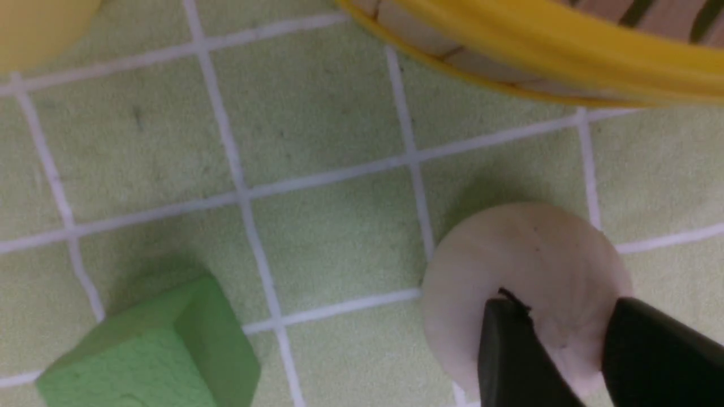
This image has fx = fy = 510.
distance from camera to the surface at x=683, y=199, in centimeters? 14.4 cm
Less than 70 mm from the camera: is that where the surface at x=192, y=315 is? no
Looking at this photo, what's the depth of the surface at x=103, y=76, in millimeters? 132 mm
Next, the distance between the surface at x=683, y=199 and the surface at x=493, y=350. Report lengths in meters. 0.088 m
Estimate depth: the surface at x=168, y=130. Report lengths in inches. 5.3 in
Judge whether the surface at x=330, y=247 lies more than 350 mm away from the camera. no
